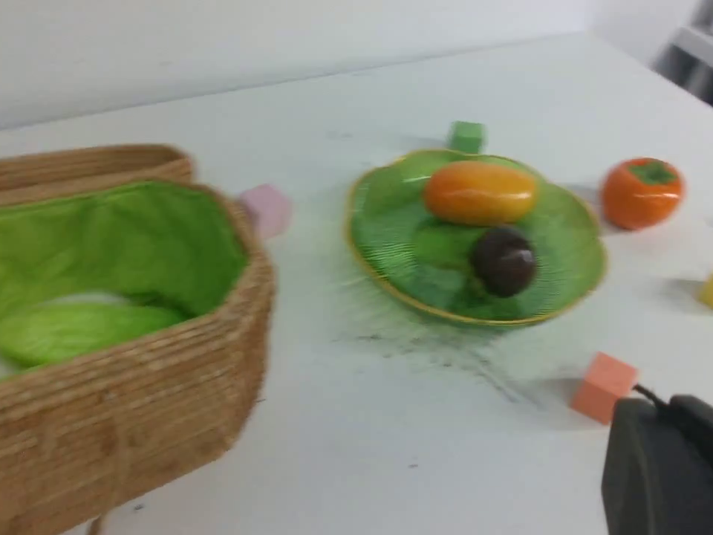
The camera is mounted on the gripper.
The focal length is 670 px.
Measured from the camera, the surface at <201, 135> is 745mm away.
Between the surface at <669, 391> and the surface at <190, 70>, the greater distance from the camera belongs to the surface at <190, 70>.
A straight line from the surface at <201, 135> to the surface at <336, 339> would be 321mm long.
